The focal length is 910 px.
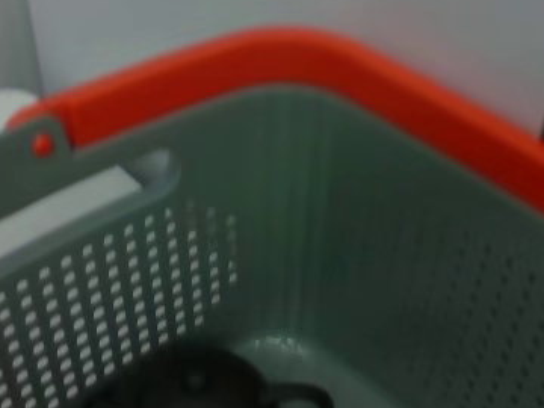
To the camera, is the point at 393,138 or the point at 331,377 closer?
the point at 393,138

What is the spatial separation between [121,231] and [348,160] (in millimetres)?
105

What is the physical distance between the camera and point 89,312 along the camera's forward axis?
0.41 metres

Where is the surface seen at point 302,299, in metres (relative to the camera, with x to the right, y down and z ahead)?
(0.016, 0.051, 0.489)

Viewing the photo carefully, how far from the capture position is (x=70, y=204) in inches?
22.90

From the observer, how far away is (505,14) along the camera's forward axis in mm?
325

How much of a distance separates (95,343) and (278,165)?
0.390ft

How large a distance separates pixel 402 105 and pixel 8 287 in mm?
177

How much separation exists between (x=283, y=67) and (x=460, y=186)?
0.09 meters

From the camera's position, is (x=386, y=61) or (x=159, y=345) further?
(x=159, y=345)

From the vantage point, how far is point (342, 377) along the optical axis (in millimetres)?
495

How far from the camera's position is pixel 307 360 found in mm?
502

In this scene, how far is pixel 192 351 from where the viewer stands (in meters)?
0.43

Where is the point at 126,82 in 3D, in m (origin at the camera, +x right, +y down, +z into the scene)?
(-0.058, -0.048, 0.359)

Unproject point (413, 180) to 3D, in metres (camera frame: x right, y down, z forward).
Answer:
(0.059, -0.010, 0.384)

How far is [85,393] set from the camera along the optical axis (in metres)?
0.45

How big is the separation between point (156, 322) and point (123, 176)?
18.2cm

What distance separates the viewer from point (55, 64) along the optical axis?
67.3 centimetres

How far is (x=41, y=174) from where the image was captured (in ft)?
1.16

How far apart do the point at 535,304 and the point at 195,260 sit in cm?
15.8

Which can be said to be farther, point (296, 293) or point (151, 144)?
point (296, 293)
